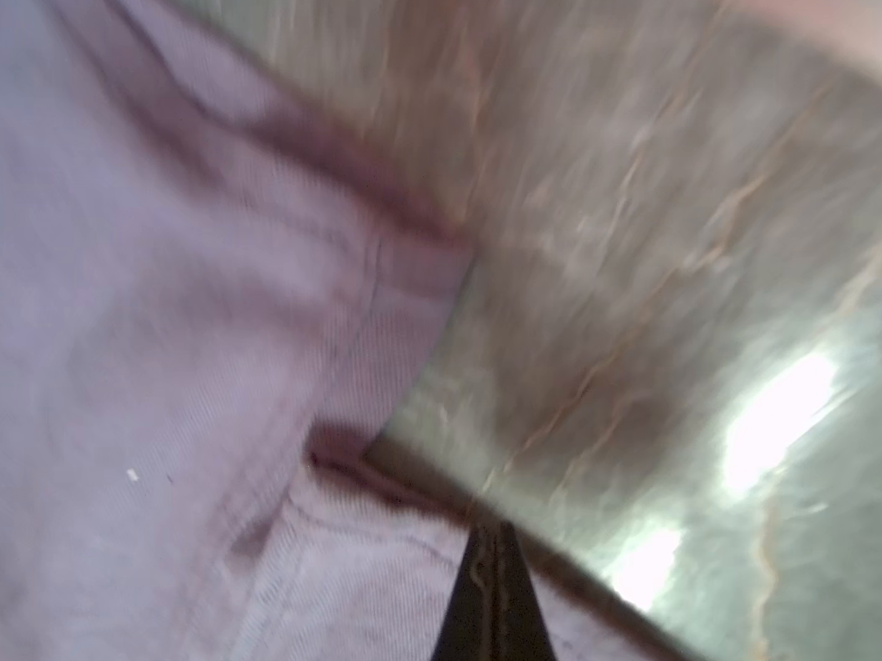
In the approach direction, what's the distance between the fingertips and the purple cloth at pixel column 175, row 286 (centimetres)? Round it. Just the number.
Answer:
5
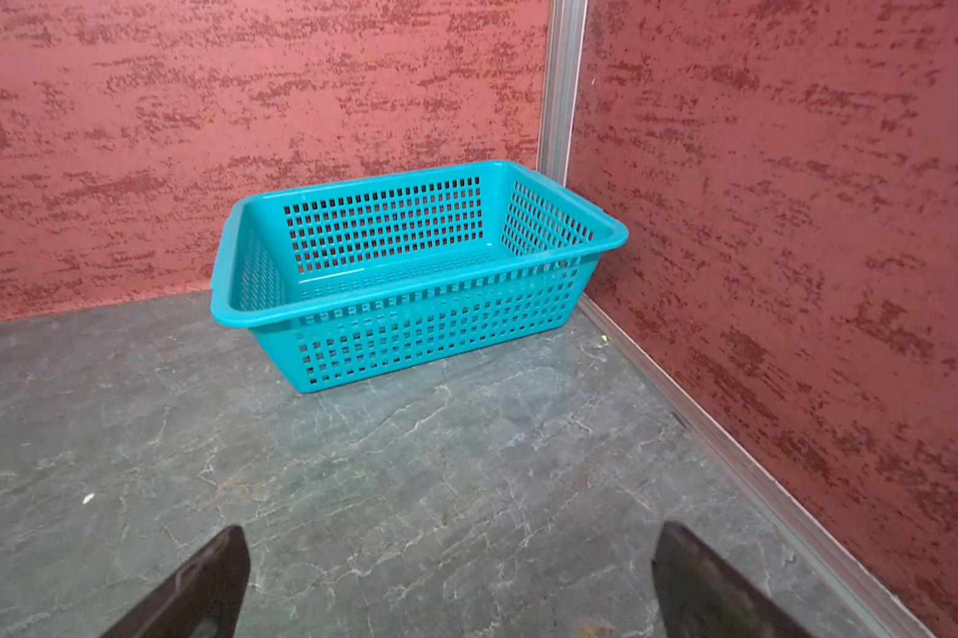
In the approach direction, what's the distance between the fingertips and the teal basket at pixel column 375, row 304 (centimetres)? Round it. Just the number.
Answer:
23
